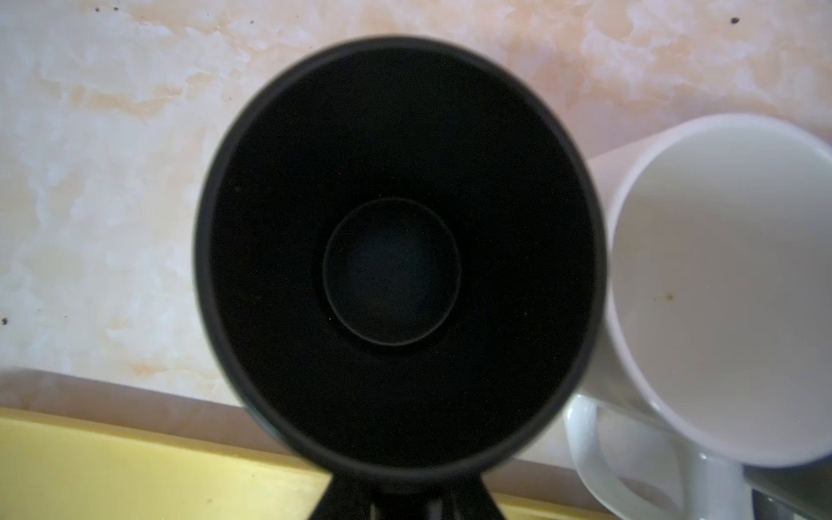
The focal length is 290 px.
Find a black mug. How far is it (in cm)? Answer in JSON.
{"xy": [403, 261], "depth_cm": 14.4}
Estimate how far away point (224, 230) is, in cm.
6.2
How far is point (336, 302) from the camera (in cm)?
14.0
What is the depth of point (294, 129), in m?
0.072
